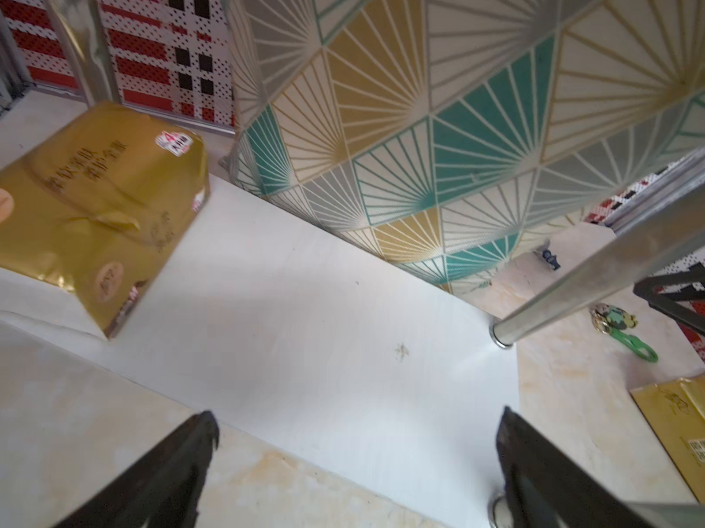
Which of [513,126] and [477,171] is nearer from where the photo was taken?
[513,126]

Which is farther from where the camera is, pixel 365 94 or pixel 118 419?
pixel 118 419

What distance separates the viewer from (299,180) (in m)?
0.29

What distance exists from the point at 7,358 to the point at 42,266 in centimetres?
15.6

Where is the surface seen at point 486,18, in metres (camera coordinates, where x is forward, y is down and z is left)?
(0.157, -0.123, -0.071)

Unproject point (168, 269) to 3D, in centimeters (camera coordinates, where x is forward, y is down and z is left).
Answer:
(25.6, 0.4, 15.9)

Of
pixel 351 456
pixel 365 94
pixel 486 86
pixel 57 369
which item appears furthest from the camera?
pixel 57 369

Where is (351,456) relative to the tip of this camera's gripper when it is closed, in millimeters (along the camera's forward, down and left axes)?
(130, 87, 1)

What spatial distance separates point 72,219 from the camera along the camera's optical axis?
6.87 inches

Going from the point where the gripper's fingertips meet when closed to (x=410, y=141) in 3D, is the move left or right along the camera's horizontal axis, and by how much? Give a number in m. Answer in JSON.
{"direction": "right", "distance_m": 0.041}

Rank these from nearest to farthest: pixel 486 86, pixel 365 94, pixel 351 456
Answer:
pixel 486 86 → pixel 365 94 → pixel 351 456

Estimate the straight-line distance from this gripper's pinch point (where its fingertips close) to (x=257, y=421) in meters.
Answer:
0.15

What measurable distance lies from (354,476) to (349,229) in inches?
8.10

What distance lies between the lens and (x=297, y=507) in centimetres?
25.1

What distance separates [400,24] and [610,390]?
53.5 cm

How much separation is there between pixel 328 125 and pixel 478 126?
0.356 feet

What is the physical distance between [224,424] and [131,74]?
0.50m

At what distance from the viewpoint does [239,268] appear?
279 millimetres

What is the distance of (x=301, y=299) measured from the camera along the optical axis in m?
0.28

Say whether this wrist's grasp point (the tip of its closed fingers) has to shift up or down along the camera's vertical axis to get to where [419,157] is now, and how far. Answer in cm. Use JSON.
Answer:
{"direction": "up", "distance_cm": 12.3}

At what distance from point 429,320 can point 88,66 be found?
1.243 ft

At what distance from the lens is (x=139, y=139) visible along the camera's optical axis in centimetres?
22.4

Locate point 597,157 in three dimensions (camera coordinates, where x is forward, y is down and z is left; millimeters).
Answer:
(192, -65, -159)

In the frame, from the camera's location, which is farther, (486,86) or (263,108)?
(263,108)

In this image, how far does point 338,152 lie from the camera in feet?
0.80

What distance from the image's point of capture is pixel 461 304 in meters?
0.34

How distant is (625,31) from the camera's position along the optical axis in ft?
0.49
